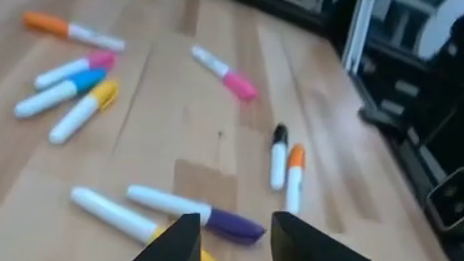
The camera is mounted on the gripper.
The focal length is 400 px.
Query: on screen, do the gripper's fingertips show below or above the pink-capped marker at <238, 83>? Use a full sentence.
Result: The gripper's fingertips appear below the pink-capped marker at <238, 83> in the photo.
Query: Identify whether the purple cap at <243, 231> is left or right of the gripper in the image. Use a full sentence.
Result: To center on the purple cap at <243, 231>, the arm must translate right.
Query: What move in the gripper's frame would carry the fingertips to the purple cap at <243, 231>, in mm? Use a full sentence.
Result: Move the gripper 14 mm right, 67 mm down and 119 mm forward.
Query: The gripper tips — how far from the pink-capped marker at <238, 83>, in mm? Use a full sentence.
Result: The distance separating the pink-capped marker at <238, 83> from the fingertips is 309 mm.
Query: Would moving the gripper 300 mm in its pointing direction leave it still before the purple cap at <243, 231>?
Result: no
